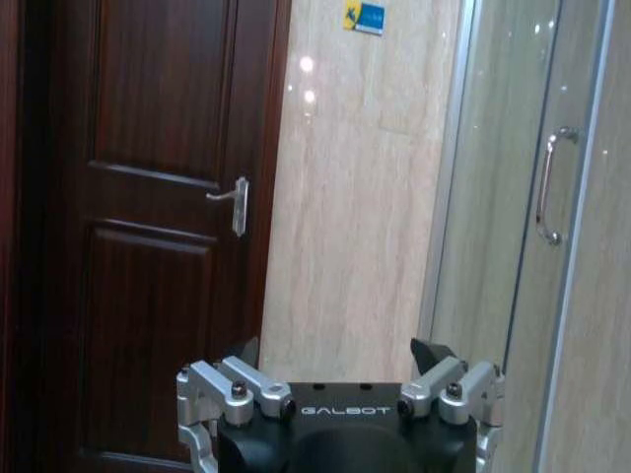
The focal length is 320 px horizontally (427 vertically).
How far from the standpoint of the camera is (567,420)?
549mm

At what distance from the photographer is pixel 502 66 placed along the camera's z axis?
2.596 feet

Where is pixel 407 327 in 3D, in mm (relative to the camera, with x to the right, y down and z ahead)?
(290, 214, 1033)

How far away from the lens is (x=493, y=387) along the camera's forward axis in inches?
5.95

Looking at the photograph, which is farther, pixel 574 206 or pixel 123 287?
pixel 123 287

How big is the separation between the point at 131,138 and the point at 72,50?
0.882 feet

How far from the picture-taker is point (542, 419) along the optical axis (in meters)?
0.566

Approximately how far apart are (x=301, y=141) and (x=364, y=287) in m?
0.399

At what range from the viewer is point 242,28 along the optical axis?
1038 mm

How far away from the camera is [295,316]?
1011 mm

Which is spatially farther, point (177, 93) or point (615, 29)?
point (177, 93)

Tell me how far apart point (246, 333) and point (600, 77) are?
0.936 meters

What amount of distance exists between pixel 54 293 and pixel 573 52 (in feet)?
4.931

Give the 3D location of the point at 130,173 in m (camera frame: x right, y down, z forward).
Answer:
(-0.632, -0.167, 1.051)

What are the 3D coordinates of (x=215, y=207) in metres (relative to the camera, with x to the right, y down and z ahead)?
(-0.353, -0.084, 1.073)

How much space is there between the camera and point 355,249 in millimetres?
1008

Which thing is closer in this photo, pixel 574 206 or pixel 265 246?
pixel 574 206

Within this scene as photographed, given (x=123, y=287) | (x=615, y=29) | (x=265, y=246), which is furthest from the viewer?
(x=123, y=287)

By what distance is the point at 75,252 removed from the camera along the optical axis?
1.057 metres

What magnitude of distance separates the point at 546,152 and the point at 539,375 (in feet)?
1.026

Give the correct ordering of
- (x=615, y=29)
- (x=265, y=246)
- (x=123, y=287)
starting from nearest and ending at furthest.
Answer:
1. (x=615, y=29)
2. (x=265, y=246)
3. (x=123, y=287)

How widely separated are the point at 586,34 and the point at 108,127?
4.146ft

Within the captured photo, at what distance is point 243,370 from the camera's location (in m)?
0.144
